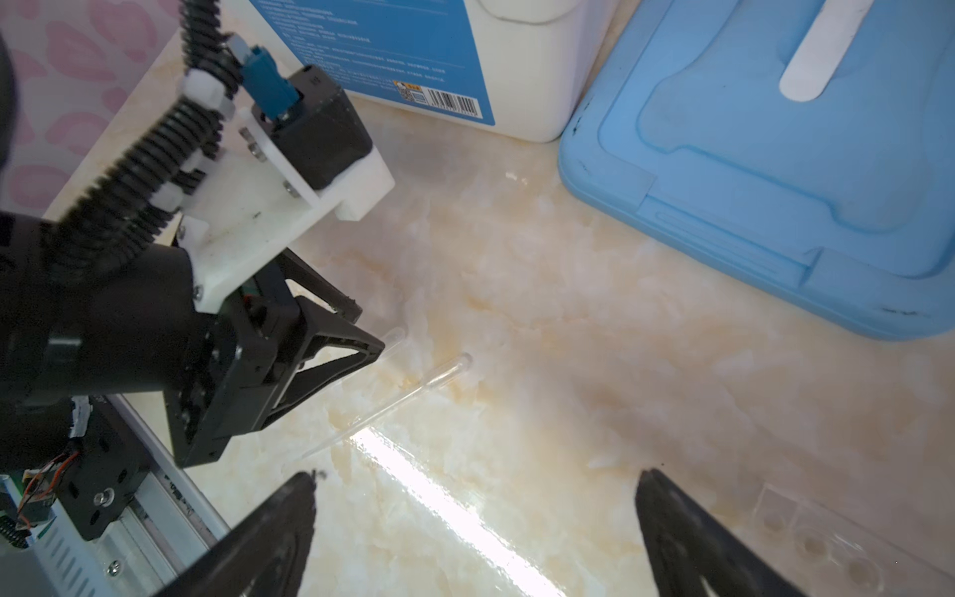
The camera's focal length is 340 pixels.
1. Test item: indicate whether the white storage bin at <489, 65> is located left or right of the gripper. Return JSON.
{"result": "right"}
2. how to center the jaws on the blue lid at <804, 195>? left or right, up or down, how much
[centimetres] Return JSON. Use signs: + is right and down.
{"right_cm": 19.9, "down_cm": -5.0}
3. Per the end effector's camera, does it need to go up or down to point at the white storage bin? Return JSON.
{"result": "up"}
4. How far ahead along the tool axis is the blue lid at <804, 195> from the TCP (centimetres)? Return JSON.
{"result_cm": 14.0}
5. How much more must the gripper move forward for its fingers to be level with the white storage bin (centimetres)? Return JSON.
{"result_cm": 17.5}
